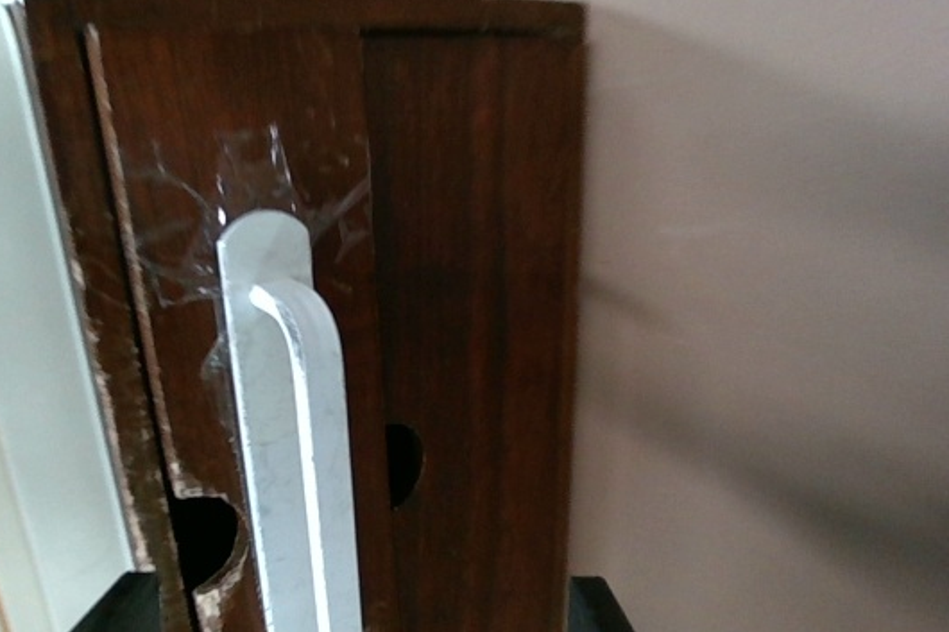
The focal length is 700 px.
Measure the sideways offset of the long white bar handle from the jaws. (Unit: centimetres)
left: 3.0 centimeters
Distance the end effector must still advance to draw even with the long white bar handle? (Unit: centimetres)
8.1 centimeters
